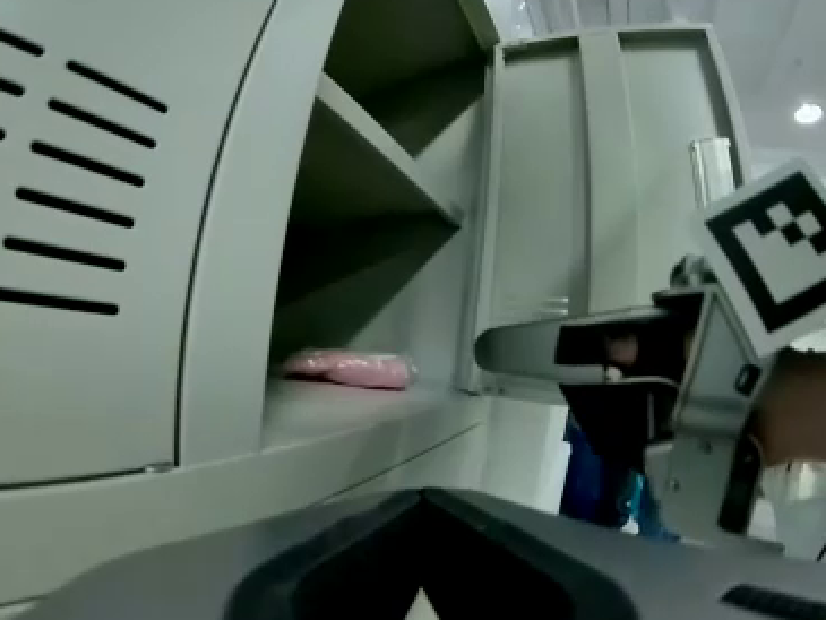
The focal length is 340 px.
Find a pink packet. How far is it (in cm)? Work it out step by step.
Location: (347, 365)
Endpoints: (284, 362), (410, 374)
Span in pixels = √((410 − 284)² + (374 − 362)²) = 127 px
True span ≈ 11.8 cm
Depth = focal length × true span ÷ span in pixels = 340 × 11.8 ÷ 127 = 31.6 cm
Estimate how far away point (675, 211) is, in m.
0.262
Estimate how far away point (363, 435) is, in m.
0.163
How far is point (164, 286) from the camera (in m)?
0.080
